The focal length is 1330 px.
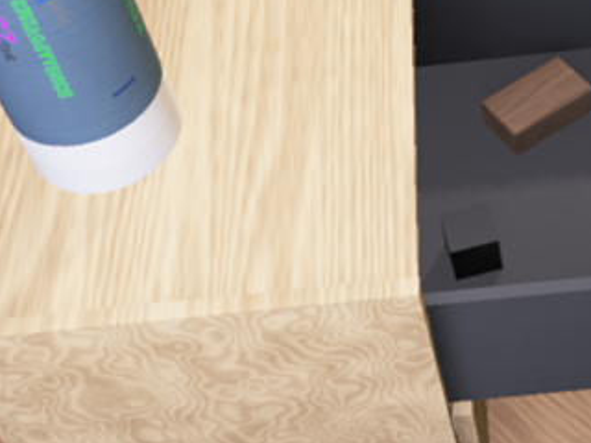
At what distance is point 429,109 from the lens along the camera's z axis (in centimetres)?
93.8

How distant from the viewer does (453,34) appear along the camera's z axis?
0.94 m

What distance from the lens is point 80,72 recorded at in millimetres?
694

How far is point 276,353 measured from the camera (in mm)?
722

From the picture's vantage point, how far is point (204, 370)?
73.7cm

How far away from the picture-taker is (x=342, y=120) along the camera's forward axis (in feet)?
2.49
